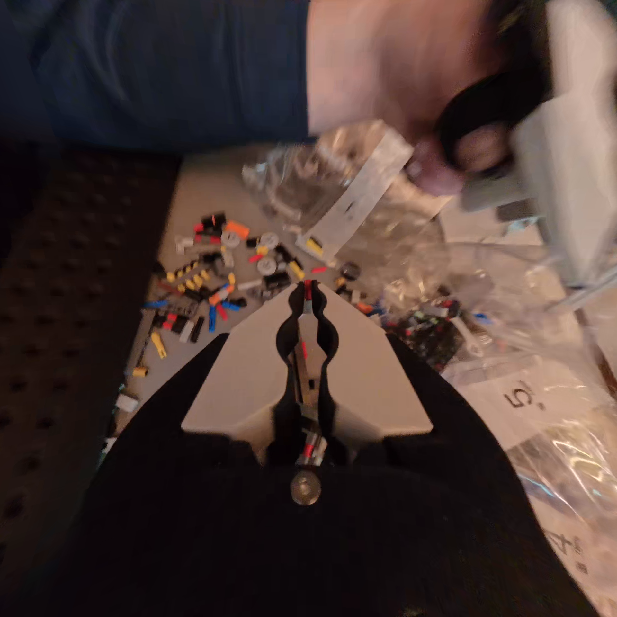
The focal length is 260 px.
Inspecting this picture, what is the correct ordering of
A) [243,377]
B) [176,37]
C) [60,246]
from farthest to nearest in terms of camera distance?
[60,246] > [176,37] > [243,377]

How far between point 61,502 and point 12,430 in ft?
0.171

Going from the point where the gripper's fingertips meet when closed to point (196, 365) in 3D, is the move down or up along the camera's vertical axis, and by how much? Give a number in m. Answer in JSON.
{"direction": "down", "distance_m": 0.033}

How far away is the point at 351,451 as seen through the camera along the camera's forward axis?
0.075m

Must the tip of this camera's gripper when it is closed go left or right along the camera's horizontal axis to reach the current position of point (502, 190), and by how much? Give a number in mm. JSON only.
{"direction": "right", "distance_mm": 88}

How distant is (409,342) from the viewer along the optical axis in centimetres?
23.1

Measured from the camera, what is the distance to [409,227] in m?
0.329

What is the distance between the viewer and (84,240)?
0.209 metres

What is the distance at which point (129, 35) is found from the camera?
180 mm

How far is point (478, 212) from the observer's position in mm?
375

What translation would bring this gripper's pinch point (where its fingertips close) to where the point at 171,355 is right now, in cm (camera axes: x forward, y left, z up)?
(5.9, 11.3, -5.3)

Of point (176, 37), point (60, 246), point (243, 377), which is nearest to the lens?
point (243, 377)

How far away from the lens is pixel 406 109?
174mm

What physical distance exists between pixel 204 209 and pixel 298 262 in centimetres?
11.5

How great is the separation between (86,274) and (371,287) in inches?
9.90

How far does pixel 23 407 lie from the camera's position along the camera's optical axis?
16.0 cm

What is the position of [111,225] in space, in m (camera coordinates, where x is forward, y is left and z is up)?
(0.219, 0.166, 0.070)

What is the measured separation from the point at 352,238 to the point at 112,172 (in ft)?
0.803

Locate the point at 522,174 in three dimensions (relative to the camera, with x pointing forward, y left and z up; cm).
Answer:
(10.9, -9.0, 5.6)

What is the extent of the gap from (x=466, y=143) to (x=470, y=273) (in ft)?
0.755

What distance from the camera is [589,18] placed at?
0.300 ft

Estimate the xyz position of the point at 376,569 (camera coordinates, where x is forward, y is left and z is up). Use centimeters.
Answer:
(4.0, -1.1, -4.0)

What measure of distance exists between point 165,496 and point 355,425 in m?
0.043

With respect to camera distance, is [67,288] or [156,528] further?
[67,288]

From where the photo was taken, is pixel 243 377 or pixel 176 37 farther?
pixel 176 37

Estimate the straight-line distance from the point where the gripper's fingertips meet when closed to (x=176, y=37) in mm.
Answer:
199

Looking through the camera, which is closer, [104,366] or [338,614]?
[338,614]
